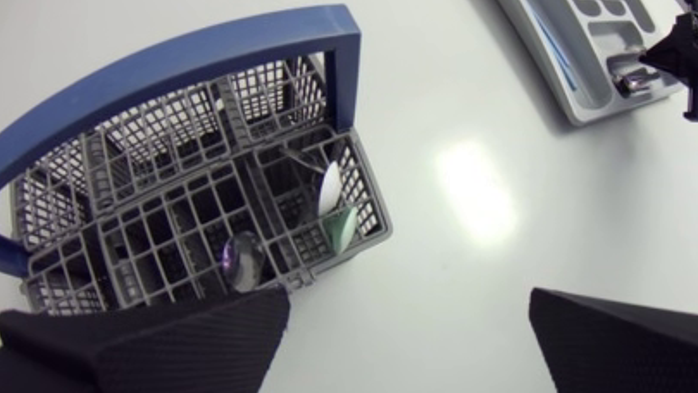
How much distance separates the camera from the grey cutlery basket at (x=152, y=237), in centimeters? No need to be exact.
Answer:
20 centimeters.
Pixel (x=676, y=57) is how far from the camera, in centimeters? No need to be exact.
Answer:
31 centimeters.
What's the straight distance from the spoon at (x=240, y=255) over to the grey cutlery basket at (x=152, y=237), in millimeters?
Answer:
63 millimeters.
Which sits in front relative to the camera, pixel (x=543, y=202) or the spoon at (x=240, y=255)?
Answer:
The spoon at (x=240, y=255).
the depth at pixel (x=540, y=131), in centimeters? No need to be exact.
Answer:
38 centimeters.
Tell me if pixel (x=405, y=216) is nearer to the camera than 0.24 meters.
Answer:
No.
